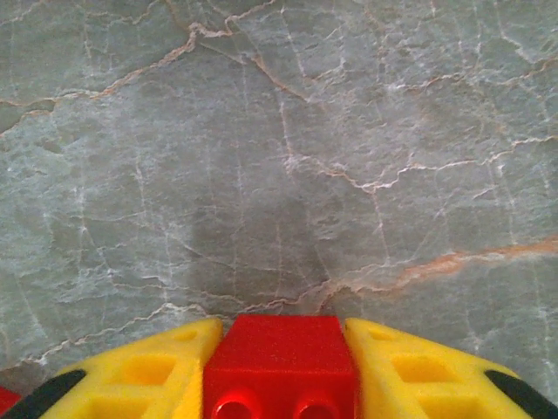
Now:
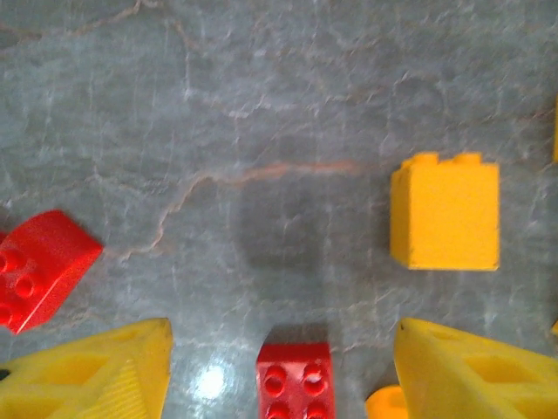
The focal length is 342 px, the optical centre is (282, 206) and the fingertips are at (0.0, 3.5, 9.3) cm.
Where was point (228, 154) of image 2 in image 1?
[371, 247]
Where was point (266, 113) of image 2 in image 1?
[421, 177]
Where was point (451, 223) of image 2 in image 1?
out of view
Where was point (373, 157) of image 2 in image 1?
out of view
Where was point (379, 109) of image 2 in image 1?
out of view
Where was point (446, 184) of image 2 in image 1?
out of view
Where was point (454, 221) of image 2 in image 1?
out of view
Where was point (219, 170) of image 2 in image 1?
[360, 274]
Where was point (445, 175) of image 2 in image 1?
out of view
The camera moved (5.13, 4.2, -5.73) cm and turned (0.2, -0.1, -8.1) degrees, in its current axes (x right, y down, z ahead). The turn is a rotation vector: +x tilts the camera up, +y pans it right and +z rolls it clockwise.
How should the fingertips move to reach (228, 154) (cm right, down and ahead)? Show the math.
Match in image 1: (371, 247)
Lens distortion: small
With the camera's turn undone = (371, 247) rotated by (-0.2, 0.1, 8.1) degrees = (365, 260)
Shift in x = 365 - 228 = 137 px
Pixels from centre = 365 - 282 = 83 px
Depth = (focal length · move right - pixels from centre · move ahead) / shift = (342 · 5.13 - 83 · (-5.73)) / 137 = (1754.46 - (-475.59)) / 137 = 2230.05 / 137 = 16.3 cm
Right of the camera = (x - centre x) · depth / focal length = (228 - 282) · 16.3 / 342 = -2.6 cm
Down from the camera = (y - centre y) · depth / focal length = (154 - 206) · 16.3 / 342 = -2.5 cm
From the fingertips = (right, down, depth) - fingertips = (-2.6, -2.5, 16.3) - (0.0, 3.5, 9.3) = (-2.6, -6.0, 7.0) cm
Between the fingers? no
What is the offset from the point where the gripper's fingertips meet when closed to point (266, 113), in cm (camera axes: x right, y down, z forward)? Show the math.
Match in image 1: (421, 177)
Lens distortion: small
With the camera's turn undone = (421, 177) rotated by (-0.2, 0.1, 8.1) degrees = (424, 198)
Shift in x = 424 - 266 = 158 px
Pixels from centre = 424 - 282 = 142 px
Depth = (focal length · move right - pixels from centre · move ahead) / shift = (342 · 5.13 - 142 · (-5.73)) / 158 = (1754.46 - (-813.66)) / 158 = 2568.12 / 158 = 16.3 cm
Right of the camera = (x - centre x) · depth / focal length = (266 - 282) · 16.3 / 342 = -0.8 cm
Down from the camera = (y - centre y) · depth / focal length = (113 - 206) · 16.3 / 342 = -4.4 cm
From the fingertips = (right, down, depth) - fingertips = (-0.8, -4.4, 16.3) - (0.0, 3.5, 9.3) = (-0.8, -7.9, 7.0) cm
Between the fingers? no
